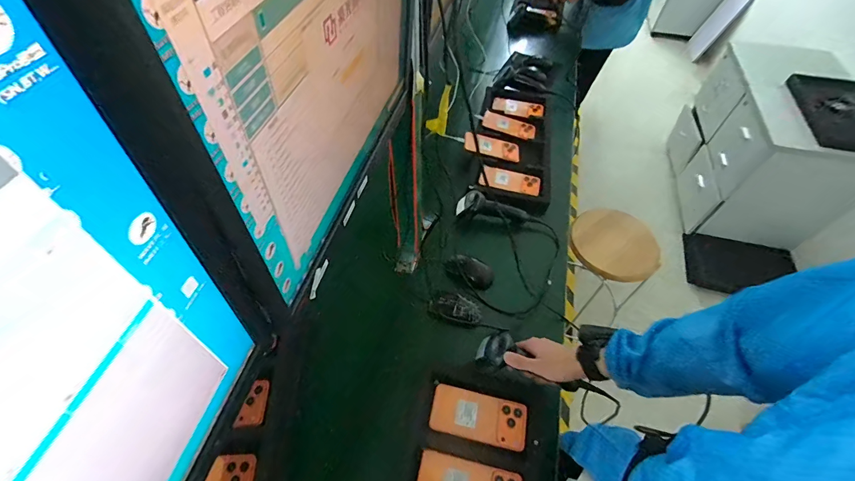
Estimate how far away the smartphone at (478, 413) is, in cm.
64.9
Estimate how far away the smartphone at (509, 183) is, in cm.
103.5
